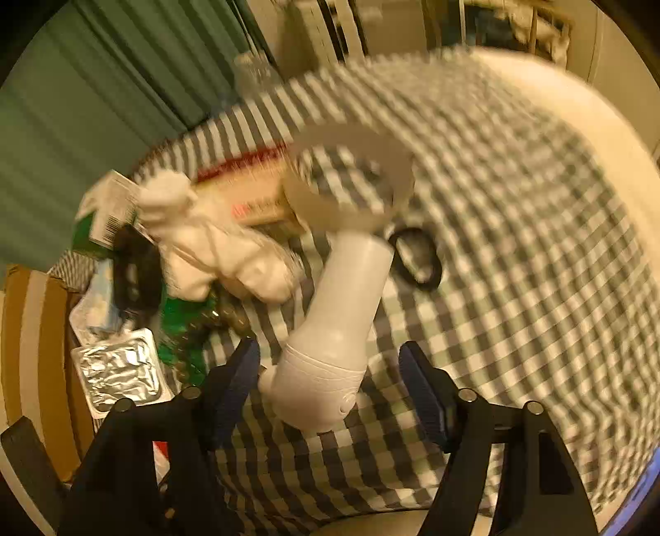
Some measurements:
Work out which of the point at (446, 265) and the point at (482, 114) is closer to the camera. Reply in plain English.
The point at (446, 265), by the look of it.

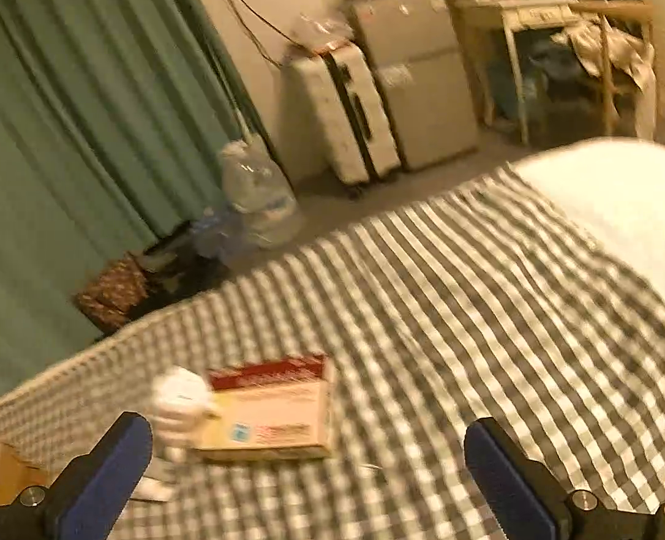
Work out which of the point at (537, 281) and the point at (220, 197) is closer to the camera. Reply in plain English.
The point at (537, 281), by the look of it.

